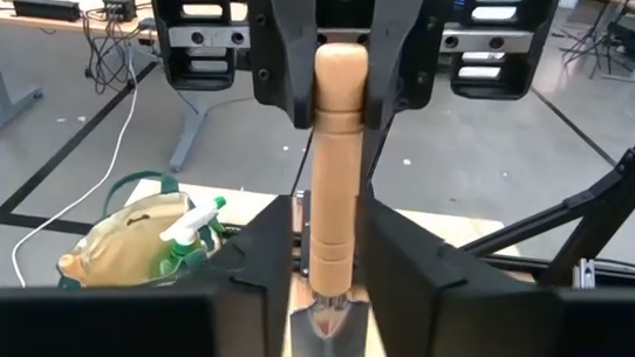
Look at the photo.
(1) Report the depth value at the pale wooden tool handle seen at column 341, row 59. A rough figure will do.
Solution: The distance from the camera to the pale wooden tool handle seen at column 341, row 59 is 12 cm.
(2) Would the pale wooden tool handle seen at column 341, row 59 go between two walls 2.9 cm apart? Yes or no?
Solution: Yes
